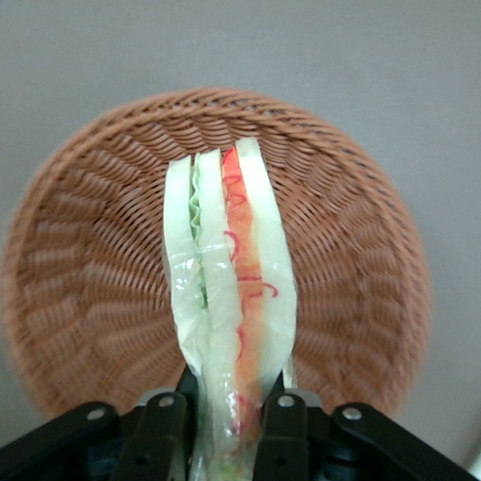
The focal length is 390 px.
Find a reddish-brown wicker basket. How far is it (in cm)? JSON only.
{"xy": [88, 328], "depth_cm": 31.0}
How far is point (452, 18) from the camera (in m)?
0.285
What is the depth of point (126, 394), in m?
0.313
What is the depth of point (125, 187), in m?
0.293
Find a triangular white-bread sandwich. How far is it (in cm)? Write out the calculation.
Pixel: (234, 298)
Edge pixels: (174, 317), (296, 303)
Apparent span = √((296 − 174)² + (317 − 303)²) = 123 px
True span ≈ 4.5 cm
Depth = focal length × true span ÷ apparent span = 390 × 4.5 ÷ 123 = 14.3 cm
